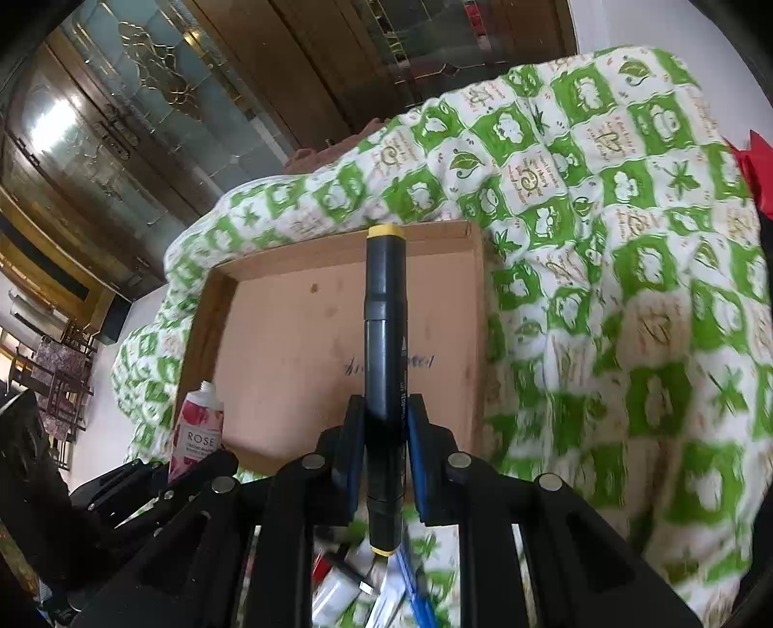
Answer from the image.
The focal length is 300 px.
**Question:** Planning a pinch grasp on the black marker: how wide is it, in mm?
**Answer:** 16 mm

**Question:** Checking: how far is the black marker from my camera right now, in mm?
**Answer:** 107 mm

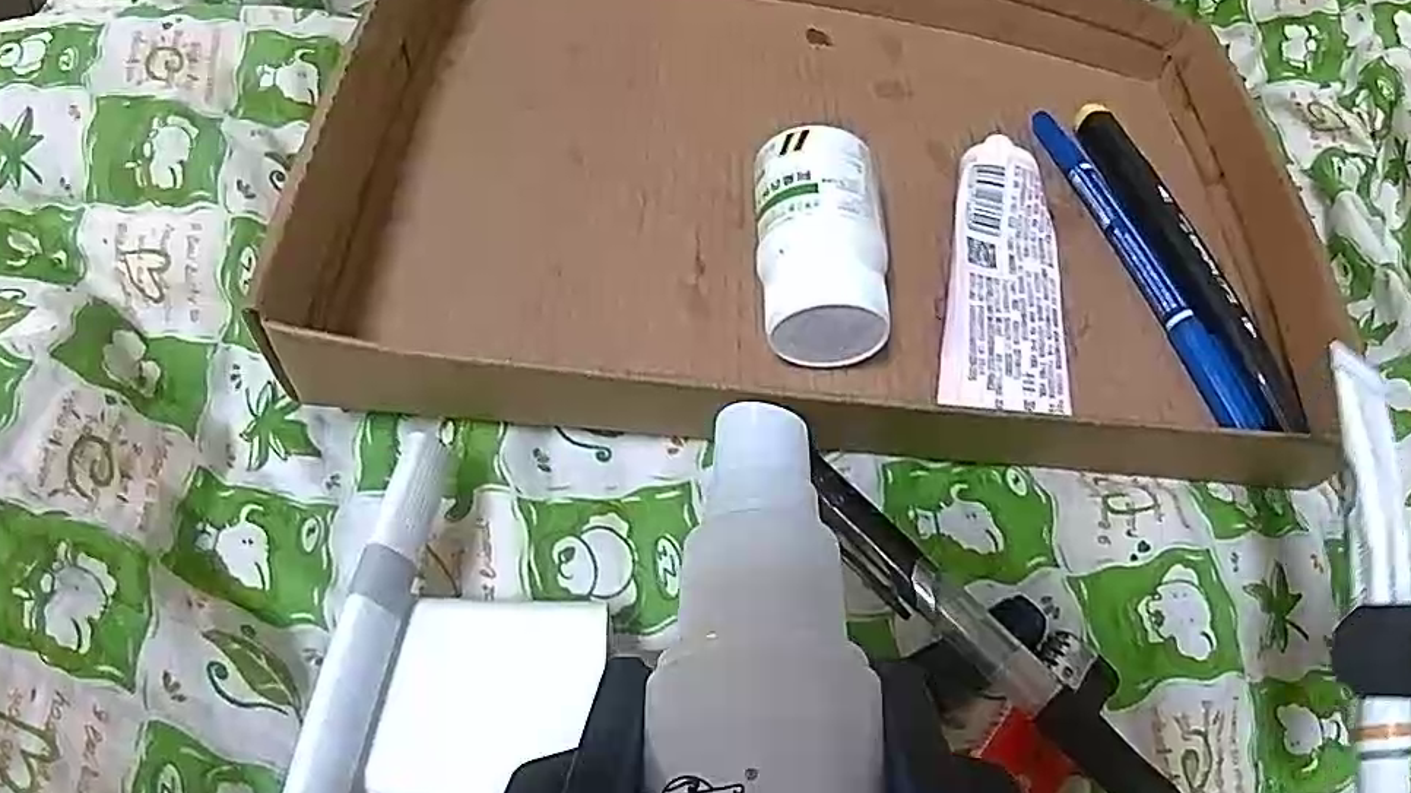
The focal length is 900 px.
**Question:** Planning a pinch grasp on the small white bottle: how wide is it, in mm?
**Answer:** 33 mm

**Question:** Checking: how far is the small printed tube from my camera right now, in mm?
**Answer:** 243 mm

